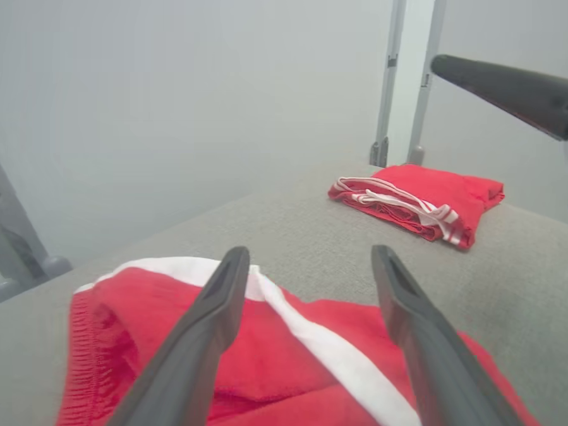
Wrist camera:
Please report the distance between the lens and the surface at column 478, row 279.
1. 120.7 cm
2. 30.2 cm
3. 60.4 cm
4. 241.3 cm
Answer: 2.
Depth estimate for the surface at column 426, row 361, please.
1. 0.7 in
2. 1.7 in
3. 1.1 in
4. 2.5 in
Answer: 4.
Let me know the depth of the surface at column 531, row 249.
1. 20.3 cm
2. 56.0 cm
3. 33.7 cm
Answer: 3.
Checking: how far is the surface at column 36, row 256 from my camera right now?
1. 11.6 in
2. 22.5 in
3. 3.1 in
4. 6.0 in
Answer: 2.
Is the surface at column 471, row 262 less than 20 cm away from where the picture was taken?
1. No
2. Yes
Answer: 1.
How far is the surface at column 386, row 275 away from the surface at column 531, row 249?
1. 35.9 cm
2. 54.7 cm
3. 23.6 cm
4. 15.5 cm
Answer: 1.
